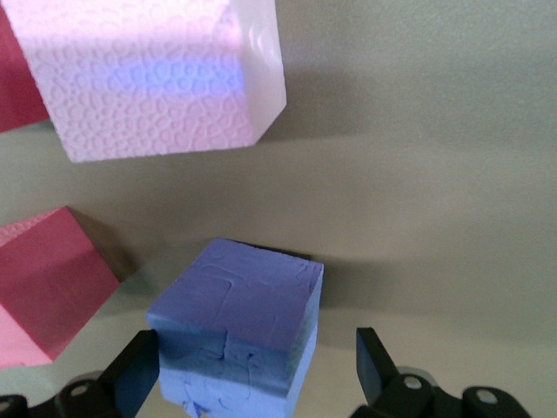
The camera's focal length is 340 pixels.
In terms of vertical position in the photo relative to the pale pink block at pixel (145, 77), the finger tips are further down.
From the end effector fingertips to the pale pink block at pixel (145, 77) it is 12 centimetres.
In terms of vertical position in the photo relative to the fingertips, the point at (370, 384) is further down.
